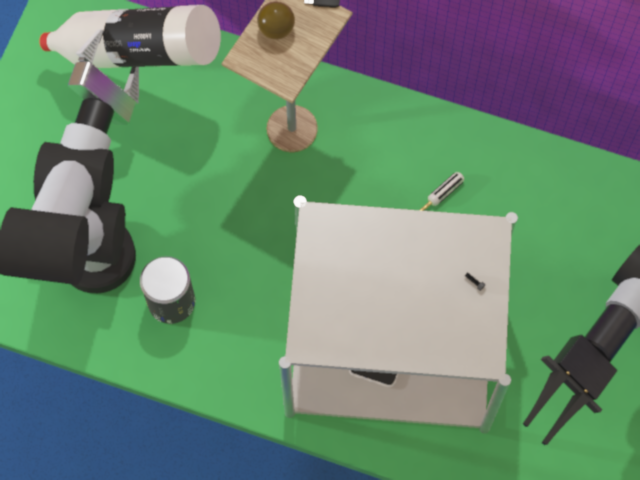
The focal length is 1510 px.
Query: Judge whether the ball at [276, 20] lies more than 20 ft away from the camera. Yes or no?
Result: No.
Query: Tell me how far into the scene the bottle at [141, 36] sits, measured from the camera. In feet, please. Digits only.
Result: 7.4
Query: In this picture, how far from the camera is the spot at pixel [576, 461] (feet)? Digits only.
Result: 7.4
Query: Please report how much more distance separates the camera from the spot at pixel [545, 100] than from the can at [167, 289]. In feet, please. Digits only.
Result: 1.6
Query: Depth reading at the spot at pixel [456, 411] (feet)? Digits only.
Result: 7.4
